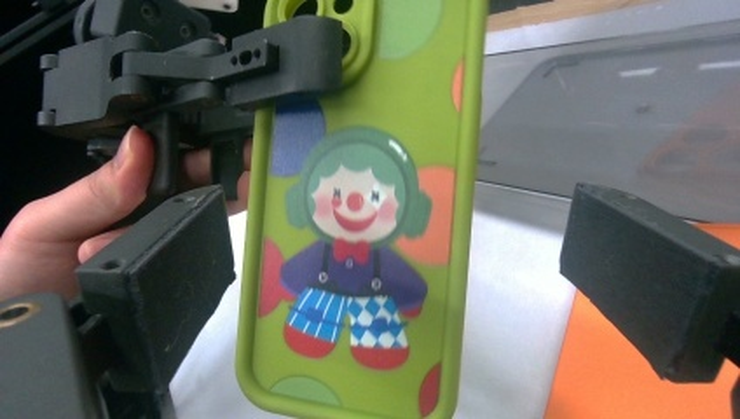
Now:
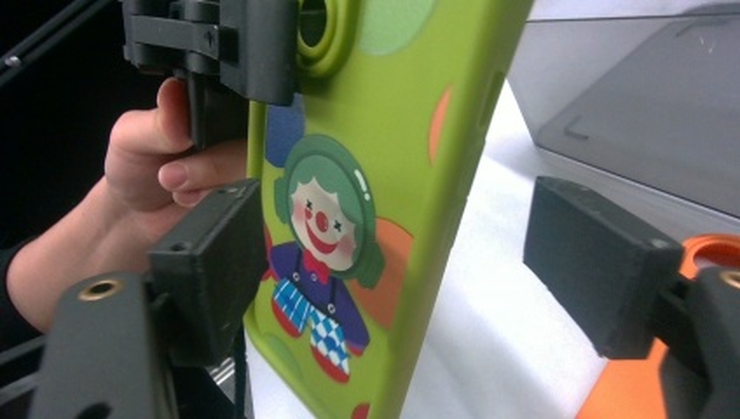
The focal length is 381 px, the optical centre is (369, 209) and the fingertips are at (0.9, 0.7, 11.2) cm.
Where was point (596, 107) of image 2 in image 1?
[497, 136]
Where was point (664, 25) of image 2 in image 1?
[534, 67]
